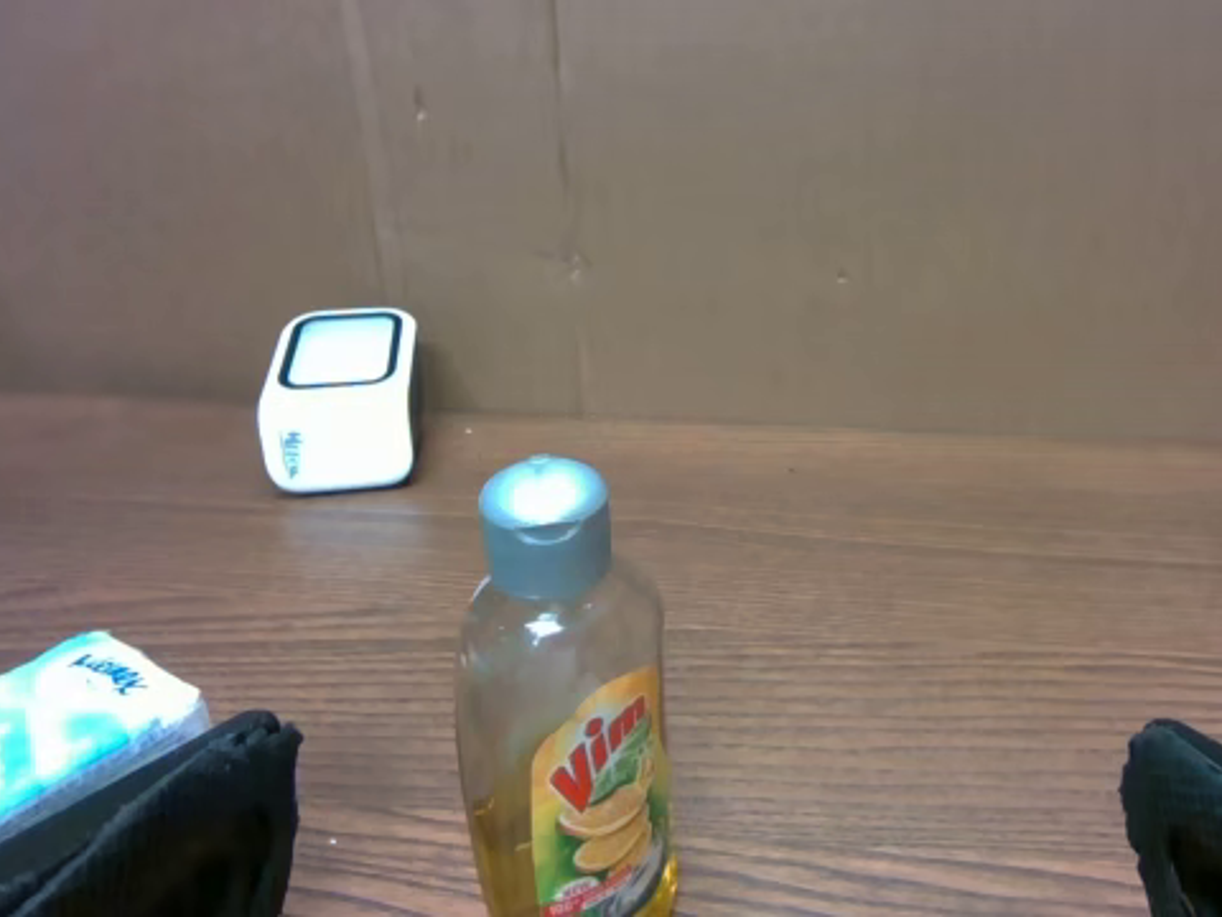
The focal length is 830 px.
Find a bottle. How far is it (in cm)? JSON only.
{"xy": [561, 699], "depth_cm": 20.5}
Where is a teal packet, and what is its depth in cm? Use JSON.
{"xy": [39, 734], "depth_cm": 19.4}
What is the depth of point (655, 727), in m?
0.234
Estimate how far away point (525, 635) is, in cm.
20.1
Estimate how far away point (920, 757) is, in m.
0.332
